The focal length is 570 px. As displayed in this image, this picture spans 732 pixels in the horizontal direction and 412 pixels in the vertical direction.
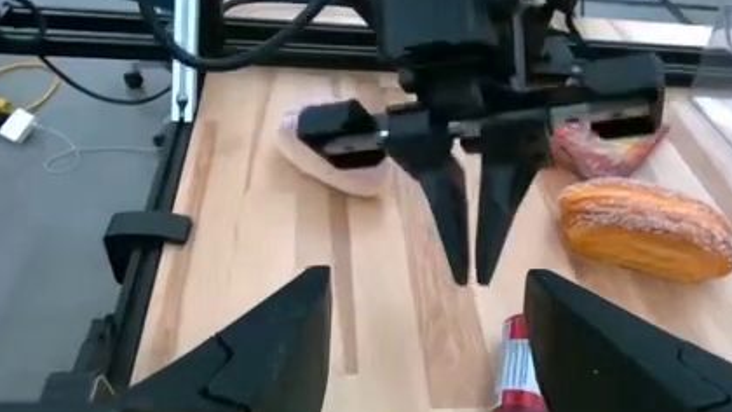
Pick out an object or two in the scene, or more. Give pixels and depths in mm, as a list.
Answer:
- white label [516,363]: 364 mm
- bread roll [647,229]: 424 mm

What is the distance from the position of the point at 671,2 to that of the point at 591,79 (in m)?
3.493

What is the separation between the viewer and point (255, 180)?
1.625 feet

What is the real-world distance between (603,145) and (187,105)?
407 mm

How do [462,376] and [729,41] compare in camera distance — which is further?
[729,41]

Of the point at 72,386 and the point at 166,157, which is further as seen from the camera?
the point at 166,157

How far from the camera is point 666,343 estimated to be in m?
0.074

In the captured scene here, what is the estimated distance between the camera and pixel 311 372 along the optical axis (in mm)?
88

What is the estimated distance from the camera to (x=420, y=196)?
499 millimetres

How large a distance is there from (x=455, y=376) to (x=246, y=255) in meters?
0.177

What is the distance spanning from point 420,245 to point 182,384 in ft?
1.310

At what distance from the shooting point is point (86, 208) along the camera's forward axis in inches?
64.14

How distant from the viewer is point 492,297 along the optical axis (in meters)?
0.425

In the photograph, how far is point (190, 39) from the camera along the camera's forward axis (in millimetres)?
553

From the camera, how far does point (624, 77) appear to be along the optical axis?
24.5 cm

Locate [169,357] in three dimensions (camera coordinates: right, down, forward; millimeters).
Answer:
(-125, 96, 366)

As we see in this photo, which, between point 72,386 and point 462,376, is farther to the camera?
point 462,376

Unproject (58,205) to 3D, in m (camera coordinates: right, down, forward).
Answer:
(-0.880, -0.003, 1.632)
